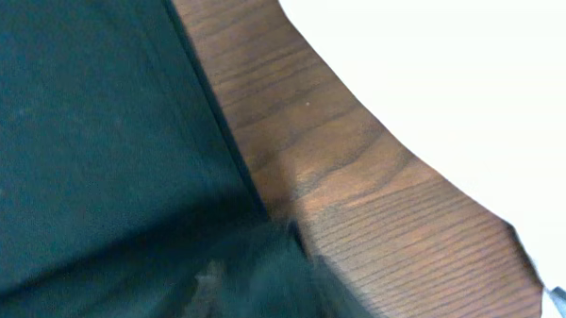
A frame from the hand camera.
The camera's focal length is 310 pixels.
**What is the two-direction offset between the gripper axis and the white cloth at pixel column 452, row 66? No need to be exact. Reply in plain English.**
You point straight at the white cloth after moving 10 centimeters right and 5 centimeters up.

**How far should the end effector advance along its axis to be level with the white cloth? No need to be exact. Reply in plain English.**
Along the gripper's pointing direction, the white cloth lies ahead of the fingertips by 9 centimeters.

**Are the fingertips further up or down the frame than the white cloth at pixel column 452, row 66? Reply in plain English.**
The fingertips are further down in the frame.

